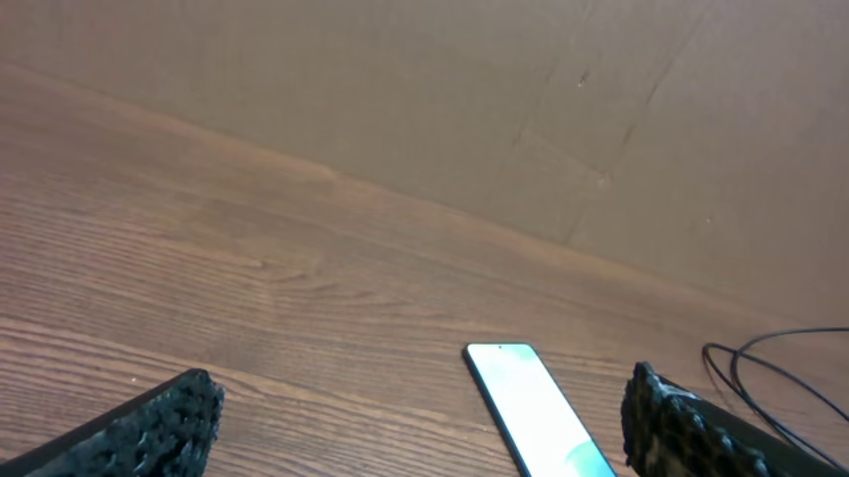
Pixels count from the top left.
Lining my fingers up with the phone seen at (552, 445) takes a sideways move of 9.4 cm to the right.
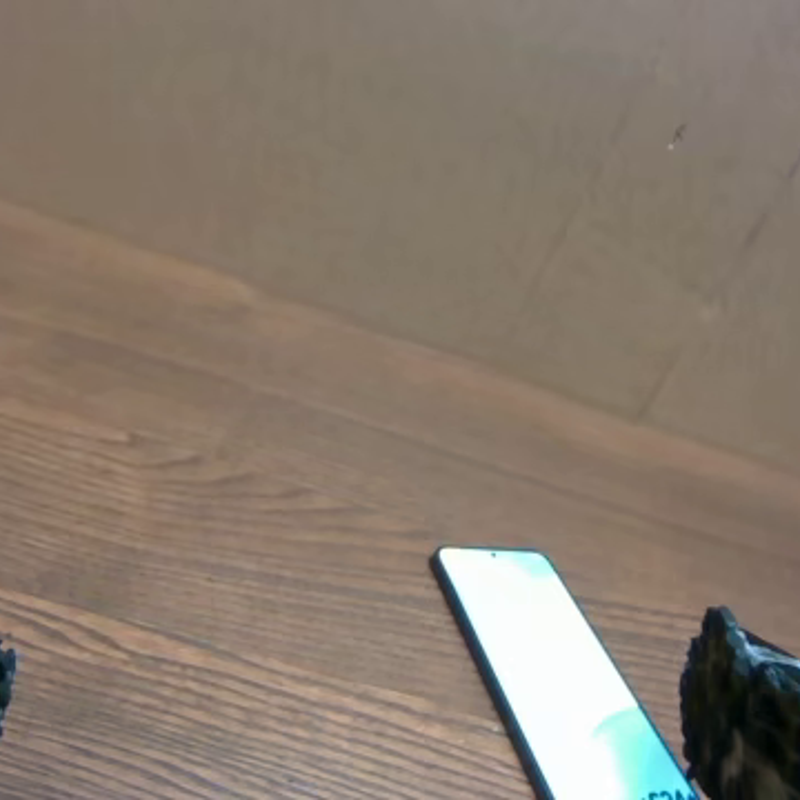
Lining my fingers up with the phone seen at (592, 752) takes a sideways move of 10.2 cm to the right.
